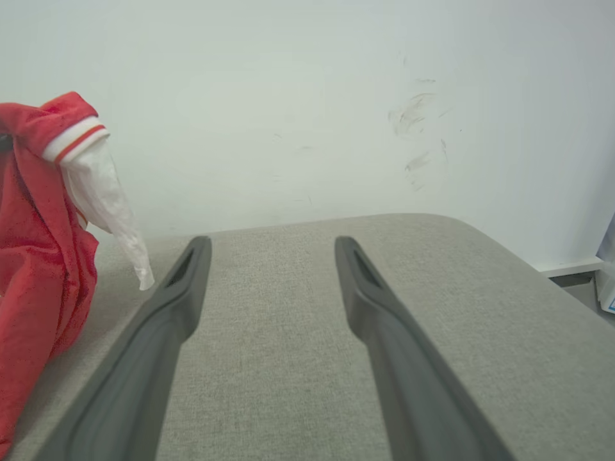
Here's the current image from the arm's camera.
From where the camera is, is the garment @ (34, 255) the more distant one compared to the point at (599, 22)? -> no
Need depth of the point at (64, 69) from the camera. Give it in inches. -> 16.6
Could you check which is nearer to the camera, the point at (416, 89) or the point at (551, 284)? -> point at (551, 284)
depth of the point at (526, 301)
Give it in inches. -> 11.8
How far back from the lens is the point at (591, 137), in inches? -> 26.2
